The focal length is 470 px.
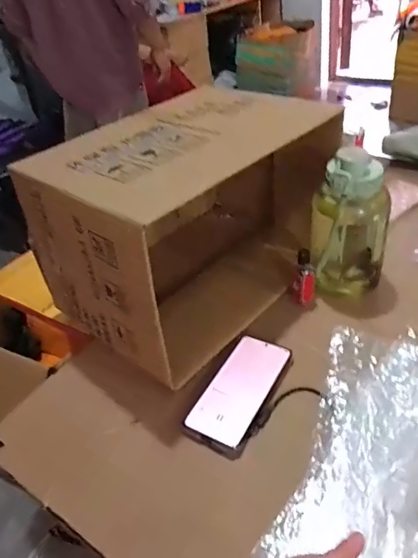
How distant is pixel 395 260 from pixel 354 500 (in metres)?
0.459

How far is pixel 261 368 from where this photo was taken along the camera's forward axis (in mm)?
612

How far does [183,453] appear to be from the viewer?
53.5 cm

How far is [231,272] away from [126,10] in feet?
4.407

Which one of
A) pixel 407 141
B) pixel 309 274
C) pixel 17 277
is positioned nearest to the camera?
pixel 309 274

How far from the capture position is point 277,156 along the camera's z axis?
2.628 ft

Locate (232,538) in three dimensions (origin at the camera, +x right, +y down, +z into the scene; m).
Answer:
(0.024, 0.271, 0.502)

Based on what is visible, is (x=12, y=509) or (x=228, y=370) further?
(x=12, y=509)

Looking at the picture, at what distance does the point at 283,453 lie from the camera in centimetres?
55.2

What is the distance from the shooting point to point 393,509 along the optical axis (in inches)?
17.61

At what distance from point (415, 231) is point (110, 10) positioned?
55.68 inches

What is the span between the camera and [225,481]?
514 millimetres

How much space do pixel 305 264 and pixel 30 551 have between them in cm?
100.3

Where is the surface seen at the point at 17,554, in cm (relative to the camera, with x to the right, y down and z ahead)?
(-45.4, 65.2, 115.0)

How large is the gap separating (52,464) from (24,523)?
2.641ft

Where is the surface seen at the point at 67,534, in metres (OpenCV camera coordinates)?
(-0.333, 0.599, 1.132)

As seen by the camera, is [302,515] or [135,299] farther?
[135,299]

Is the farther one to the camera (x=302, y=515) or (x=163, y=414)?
(x=163, y=414)

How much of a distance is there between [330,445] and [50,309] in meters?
0.499

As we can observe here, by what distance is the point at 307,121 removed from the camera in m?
0.699

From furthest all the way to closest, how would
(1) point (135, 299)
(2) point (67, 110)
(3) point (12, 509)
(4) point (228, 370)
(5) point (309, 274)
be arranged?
(2) point (67, 110) > (3) point (12, 509) > (5) point (309, 274) > (4) point (228, 370) > (1) point (135, 299)

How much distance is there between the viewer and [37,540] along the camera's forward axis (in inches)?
46.28

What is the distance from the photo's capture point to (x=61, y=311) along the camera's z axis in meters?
0.792
